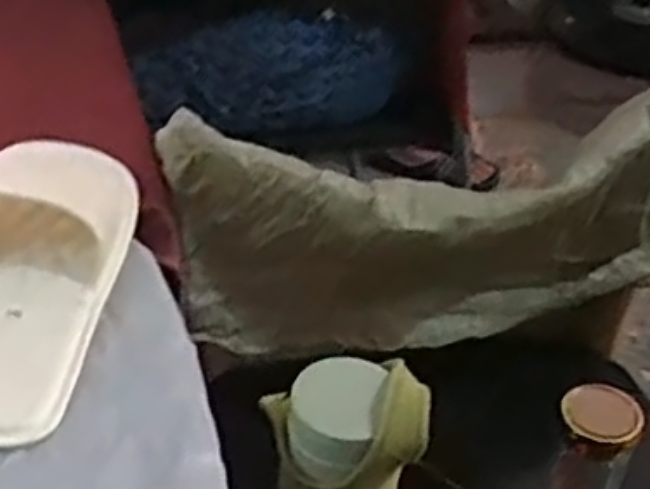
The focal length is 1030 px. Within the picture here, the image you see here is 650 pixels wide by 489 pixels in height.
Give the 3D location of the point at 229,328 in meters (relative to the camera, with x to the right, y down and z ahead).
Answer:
(-0.077, 0.068, 0.822)

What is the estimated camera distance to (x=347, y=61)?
120.1 cm

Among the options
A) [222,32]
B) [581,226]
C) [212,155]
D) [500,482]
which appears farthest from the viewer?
[222,32]

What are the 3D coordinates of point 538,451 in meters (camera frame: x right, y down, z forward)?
(0.199, 0.193, 0.949)

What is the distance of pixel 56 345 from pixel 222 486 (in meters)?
0.137

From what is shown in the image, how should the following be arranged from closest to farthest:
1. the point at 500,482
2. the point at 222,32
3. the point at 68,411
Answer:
1. the point at 68,411
2. the point at 500,482
3. the point at 222,32

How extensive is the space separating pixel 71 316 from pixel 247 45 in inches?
23.33

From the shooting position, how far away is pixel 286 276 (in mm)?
796

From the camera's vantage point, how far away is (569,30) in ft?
7.707

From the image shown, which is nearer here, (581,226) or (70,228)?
(70,228)

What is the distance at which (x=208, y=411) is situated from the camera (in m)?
0.584

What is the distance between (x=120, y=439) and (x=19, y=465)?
54 mm

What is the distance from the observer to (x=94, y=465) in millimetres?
542

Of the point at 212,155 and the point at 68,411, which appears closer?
the point at 68,411

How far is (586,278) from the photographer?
2.877 ft

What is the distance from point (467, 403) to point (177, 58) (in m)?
0.500

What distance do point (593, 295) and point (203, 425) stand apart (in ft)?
1.415

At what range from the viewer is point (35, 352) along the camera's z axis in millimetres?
590

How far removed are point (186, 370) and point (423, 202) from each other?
24.1 centimetres

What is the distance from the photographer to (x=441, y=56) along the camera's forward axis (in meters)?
1.237

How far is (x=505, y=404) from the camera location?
92.9cm

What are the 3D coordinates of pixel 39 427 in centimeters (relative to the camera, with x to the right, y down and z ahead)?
(-15.6, 10.0, 55.3)
